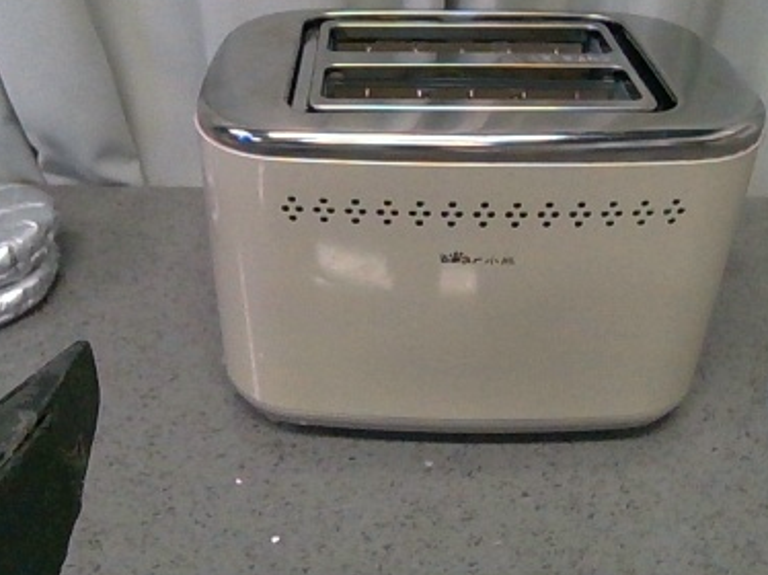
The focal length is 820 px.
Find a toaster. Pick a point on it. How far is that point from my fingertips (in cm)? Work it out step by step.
Where the fingertips would meet: at (417, 363), depth ≈ 10.0 cm
Toaster: at (477, 210), depth ≈ 33.8 cm
Forward = object depth - fingertip depth = 33.8 - 10.0 = 23.8 cm
Right of the fingertips ≈ 4.3 cm
Down from the fingertips ≈ -1.0 cm
Total distance = √(forward² + right² + down²) = √(23.8² + 4.3² + (-1.0)²) = 24.2 cm
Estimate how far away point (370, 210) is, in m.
0.340
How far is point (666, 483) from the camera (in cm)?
39.7
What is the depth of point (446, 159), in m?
0.327
